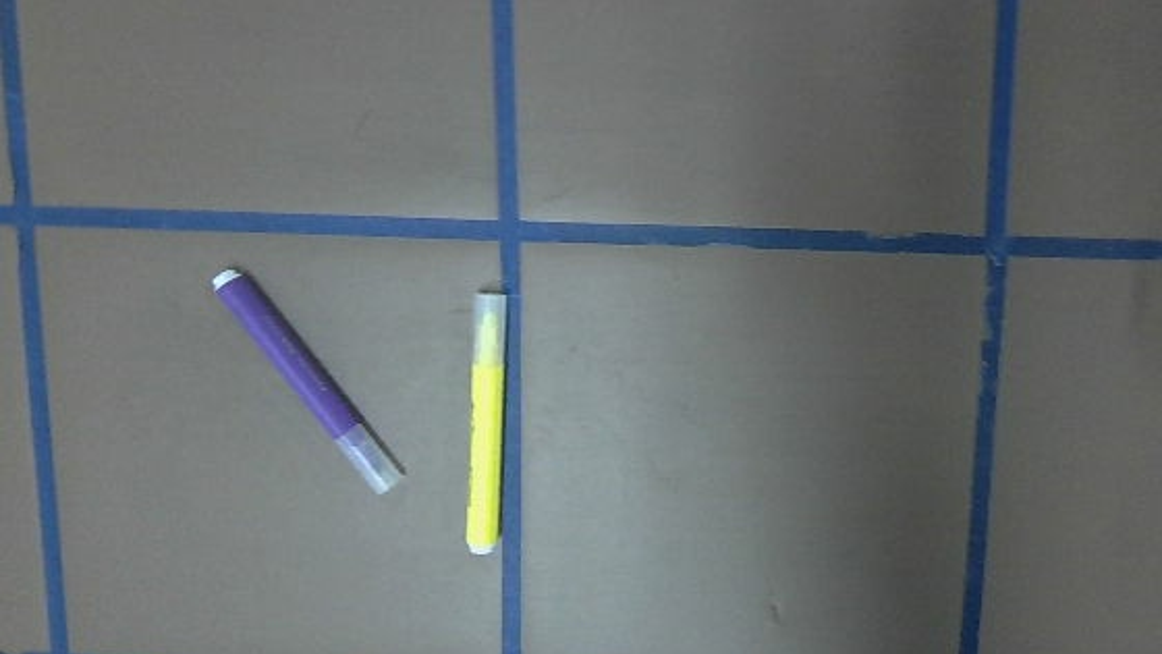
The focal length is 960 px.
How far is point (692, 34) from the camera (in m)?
0.459
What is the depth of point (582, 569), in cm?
50.4
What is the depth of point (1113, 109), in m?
0.463
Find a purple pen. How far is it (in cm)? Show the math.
Location: (237, 289)
Edge pixels: (224, 273), (392, 484)
Size in the image = √((392 − 224)² + (484 − 273)²) = 270 px
Actual size ≈ 13.2 cm
Depth = focal length × actual size / size in the image = 960 × 13.2 / 270 = 46.9 cm
